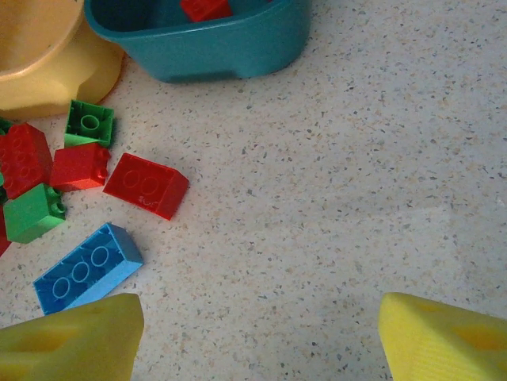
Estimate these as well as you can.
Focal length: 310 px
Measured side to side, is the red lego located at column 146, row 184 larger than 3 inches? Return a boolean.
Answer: false
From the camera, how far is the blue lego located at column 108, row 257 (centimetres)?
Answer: Around 19.5 centimetres.
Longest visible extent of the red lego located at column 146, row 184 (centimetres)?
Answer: It comes to about 5.2 centimetres.
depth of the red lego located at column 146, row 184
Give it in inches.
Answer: I'd say 8.1 inches.
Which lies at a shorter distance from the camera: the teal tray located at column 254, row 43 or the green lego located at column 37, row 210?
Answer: The teal tray is nearer the lens.
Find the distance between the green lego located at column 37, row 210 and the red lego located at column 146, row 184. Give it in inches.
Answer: That's roughly 3.8 inches.
